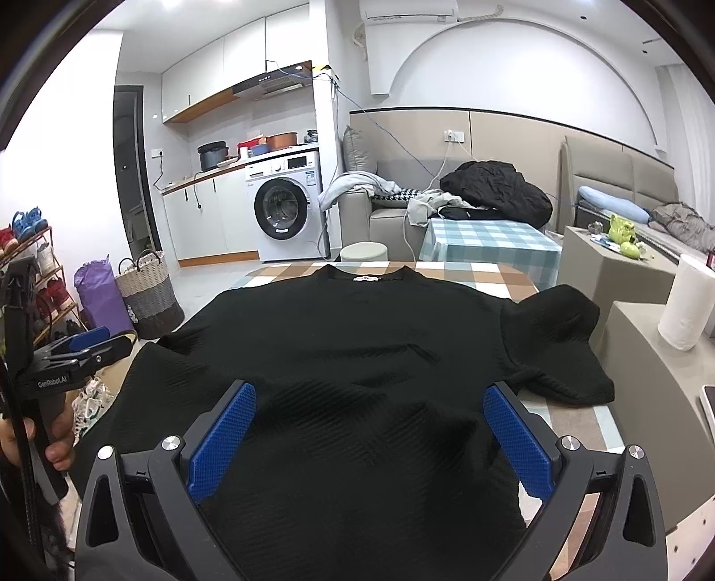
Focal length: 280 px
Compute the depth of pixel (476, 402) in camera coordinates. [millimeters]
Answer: 260
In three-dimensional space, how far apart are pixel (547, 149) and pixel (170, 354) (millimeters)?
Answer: 3302
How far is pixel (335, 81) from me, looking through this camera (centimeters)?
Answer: 156.1
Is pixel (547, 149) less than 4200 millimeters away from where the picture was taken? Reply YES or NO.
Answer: YES
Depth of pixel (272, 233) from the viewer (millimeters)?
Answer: 2062
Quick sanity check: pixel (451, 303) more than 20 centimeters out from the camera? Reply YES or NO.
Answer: YES
